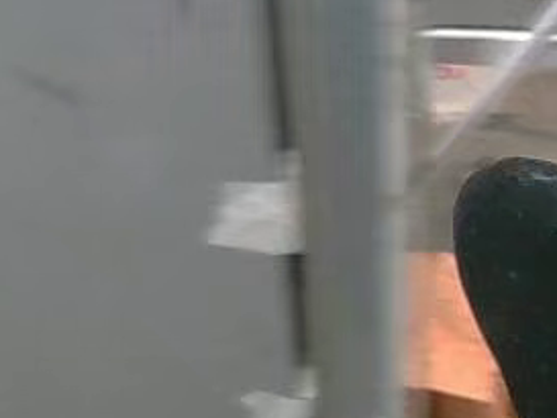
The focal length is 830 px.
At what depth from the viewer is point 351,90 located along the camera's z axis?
0.306 meters

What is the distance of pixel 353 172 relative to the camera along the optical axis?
33.1 cm

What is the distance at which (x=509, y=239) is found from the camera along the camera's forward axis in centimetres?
9.9

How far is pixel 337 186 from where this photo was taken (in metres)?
0.337

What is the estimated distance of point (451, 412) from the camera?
2.908 feet

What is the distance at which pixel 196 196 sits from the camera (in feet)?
1.179

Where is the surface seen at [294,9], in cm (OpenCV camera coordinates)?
(0.5, -7.0, 29.0)

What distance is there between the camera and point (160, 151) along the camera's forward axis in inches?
13.67

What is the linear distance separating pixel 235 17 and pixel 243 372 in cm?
19.7

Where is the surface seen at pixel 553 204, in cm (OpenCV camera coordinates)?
(2.8, -0.1, 9.2)

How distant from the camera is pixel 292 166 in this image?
0.338m

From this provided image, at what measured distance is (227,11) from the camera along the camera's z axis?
0.300 meters

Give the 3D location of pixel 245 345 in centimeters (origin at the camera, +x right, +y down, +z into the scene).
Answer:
(-1.7, 6.7, 41.4)
